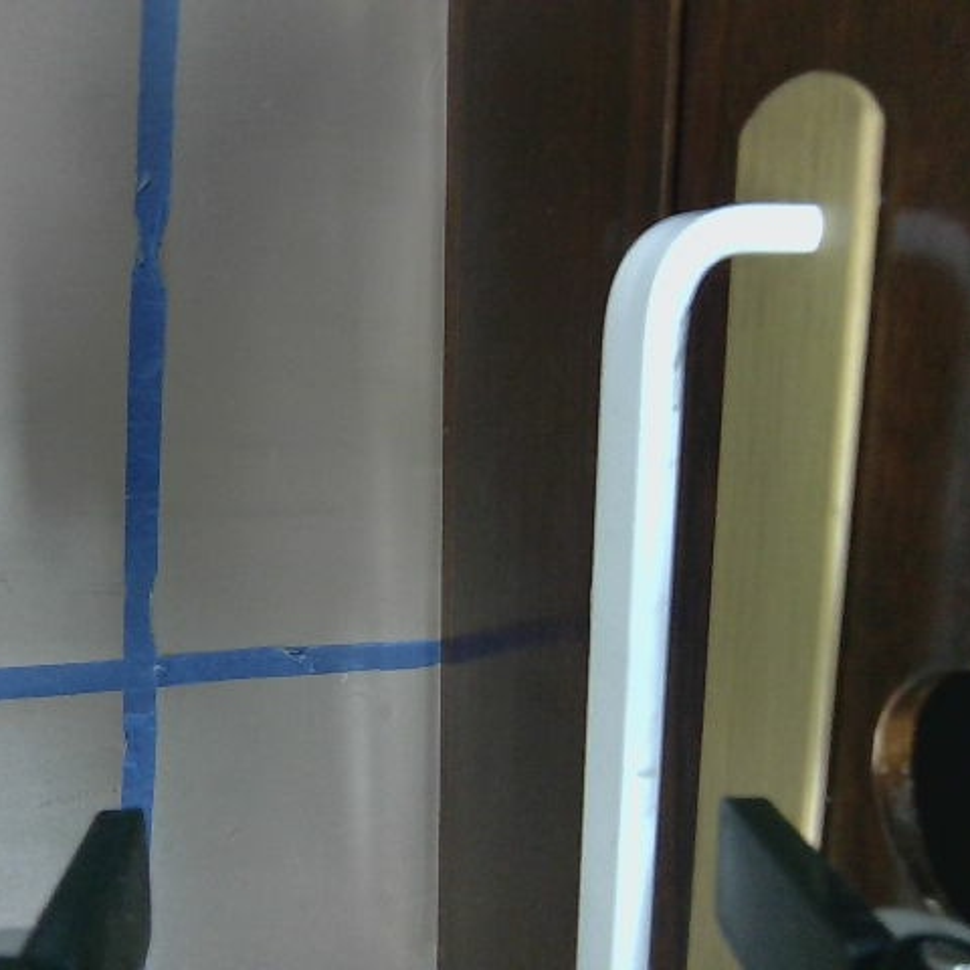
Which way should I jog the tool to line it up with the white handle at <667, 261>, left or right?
right
